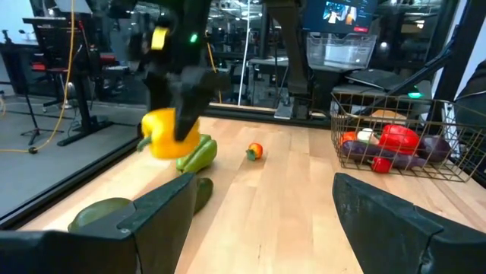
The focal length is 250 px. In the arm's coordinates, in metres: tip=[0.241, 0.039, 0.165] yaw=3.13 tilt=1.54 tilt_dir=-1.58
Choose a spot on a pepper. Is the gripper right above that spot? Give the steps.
Pepper: at (168, 148)
Going straight down, the gripper lands: below the image
Offset right in the image ≈ -0.114 m
Offset up in the image ≈ 0.212 m
Image right, in the arm's axes = (cos(yaw), sin(yaw)) = (cos(3.13), sin(3.13)) = (-1.000, 0.012)
Image up, in the arm's axes = (-sin(yaw), cos(yaw)) = (-0.012, -1.000)
Move = offset right × image right + offset up × image up = -0.114 × (-1.000, 0.012) + 0.212 × (-0.012, -1.000) = (0.111, -0.213) m
Goal = tip + move = (0.241, 0.039) + (0.111, -0.213) = (0.352, -0.174) m
Length of the move = √(0.111² + (-0.213)²) = 0.240 m
Lined up (within 0.02 m)? 0.240 ≥ 0.02, so no
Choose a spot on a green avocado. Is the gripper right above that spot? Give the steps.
Green avocado: at (107, 204)
Going straight down, the gripper lands: below the image
Offset right in the image ≈ -0.182 m
Offset up in the image ≈ 0.162 m
Image right, in the arm's axes = (cos(yaw), sin(yaw)) = (cos(3.13), sin(3.13)) = (-1.000, 0.012)
Image up, in the arm's axes = (-sin(yaw), cos(yaw)) = (-0.012, -1.000)
Move = offset right × image right + offset up × image up = -0.182 × (-1.000, 0.012) + 0.162 × (-0.012, -1.000) = (0.180, -0.164) m
Goal = tip + move = (0.241, 0.039) + (0.180, -0.164) = (0.421, -0.125) m
Length of the move = √(0.180² + (-0.164)²) = 0.244 m
Lined up (within 0.02 m)? 0.244 ≥ 0.02, so no
